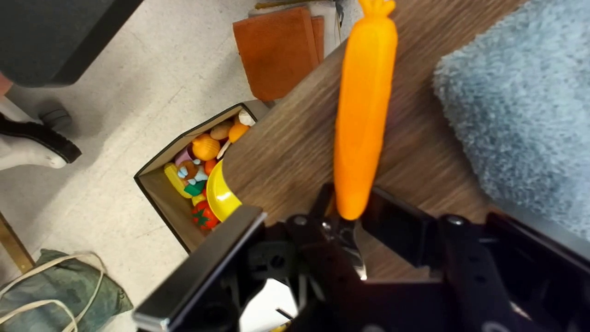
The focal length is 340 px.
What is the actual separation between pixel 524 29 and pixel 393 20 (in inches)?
1.98

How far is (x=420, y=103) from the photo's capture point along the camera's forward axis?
153mm

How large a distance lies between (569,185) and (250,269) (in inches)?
4.66

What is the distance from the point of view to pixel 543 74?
11.5 cm

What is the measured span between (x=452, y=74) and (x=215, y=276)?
0.11 metres

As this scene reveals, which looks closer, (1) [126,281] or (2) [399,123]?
(2) [399,123]

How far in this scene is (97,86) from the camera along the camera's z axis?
91.5 cm

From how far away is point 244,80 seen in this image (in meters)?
0.87

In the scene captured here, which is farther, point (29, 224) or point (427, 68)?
point (29, 224)

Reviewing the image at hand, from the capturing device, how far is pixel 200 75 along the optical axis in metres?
0.88

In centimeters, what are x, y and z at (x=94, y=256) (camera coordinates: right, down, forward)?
(-59.9, 27.0, 101.5)

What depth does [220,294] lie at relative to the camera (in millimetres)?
89

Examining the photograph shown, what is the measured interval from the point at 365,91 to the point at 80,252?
3.779 feet

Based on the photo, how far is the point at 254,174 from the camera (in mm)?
172

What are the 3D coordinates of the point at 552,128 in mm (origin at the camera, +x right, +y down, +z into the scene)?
(90, -13, 119)

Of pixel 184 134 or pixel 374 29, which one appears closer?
pixel 374 29

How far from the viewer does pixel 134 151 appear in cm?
93.8
